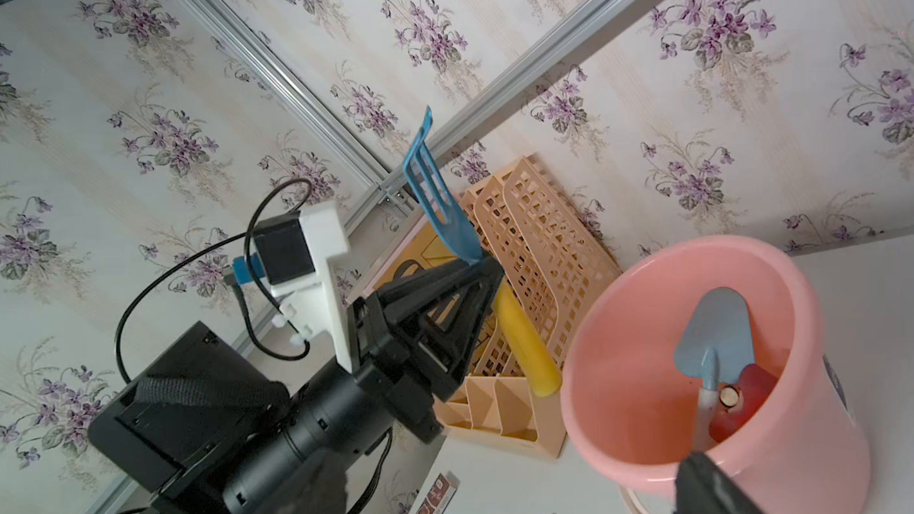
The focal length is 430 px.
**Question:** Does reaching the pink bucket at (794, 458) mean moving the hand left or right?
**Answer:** right

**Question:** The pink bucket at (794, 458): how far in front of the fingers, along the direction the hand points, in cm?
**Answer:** 13.0 cm

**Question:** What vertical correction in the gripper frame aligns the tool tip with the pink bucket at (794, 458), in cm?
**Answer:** down 16.7 cm

